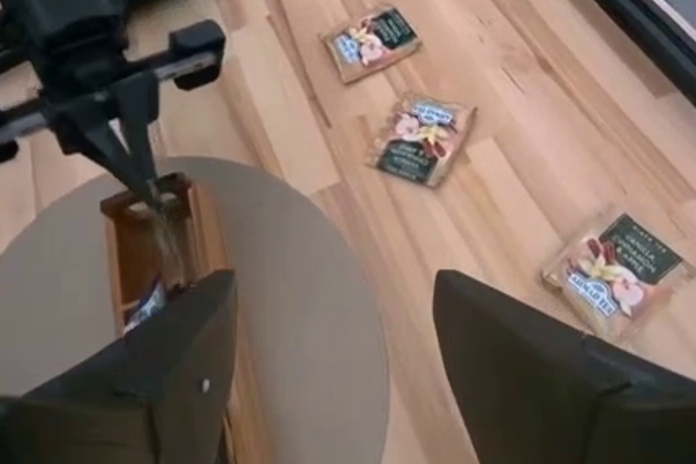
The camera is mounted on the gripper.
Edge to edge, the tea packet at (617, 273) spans 7 cm.
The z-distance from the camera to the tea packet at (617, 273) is 34 cm.
